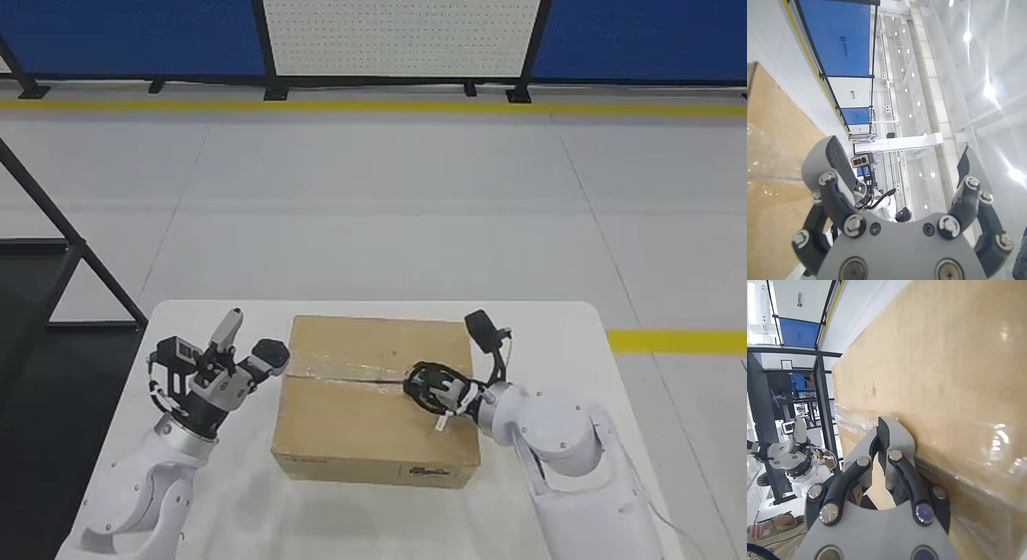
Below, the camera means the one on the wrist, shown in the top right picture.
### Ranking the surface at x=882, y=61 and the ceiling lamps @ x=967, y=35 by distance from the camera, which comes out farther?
The surface at x=882, y=61.

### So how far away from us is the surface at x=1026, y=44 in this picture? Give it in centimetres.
220.5 centimetres.

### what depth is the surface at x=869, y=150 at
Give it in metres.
6.263 metres.

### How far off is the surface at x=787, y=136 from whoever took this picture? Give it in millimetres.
177 millimetres.

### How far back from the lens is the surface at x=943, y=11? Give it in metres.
4.456 metres.

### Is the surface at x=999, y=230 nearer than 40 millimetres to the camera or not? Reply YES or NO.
NO.

